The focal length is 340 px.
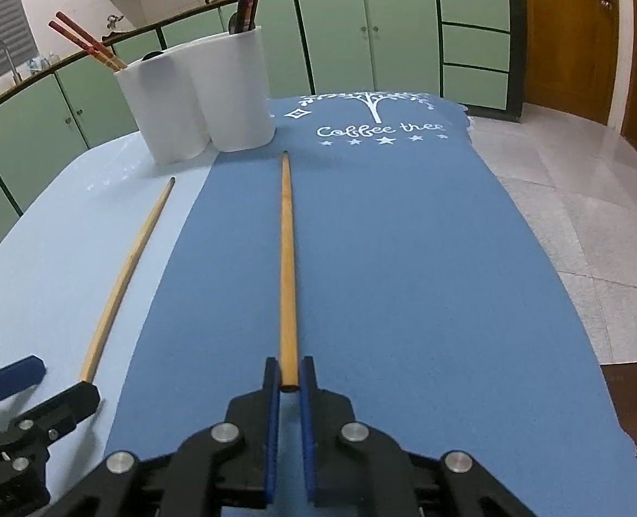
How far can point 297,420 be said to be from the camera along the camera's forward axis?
0.128 m

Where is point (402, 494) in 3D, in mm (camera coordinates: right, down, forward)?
(17, 45, 52)

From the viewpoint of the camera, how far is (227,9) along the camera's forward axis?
1515 mm

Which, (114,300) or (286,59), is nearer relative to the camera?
(114,300)

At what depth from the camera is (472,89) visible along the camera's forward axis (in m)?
1.528

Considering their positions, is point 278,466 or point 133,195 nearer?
point 278,466

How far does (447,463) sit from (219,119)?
33.5cm

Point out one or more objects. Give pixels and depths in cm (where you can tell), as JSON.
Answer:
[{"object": "tiled floor", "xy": [587, 191]}, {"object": "dark blue mat", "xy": [396, 284], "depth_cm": 17.8}]

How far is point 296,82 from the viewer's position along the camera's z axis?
5.909ft

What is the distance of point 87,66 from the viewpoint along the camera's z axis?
122.6cm

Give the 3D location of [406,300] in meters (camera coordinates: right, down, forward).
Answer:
(0.046, 0.021, 0.170)

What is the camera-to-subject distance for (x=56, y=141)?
1164mm

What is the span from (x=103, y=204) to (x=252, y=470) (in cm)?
33.3

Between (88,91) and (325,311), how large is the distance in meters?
1.843

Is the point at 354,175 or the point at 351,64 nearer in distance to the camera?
the point at 354,175

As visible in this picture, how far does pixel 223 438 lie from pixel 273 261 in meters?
0.140

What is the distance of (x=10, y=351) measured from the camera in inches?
6.59

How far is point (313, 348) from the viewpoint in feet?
0.509
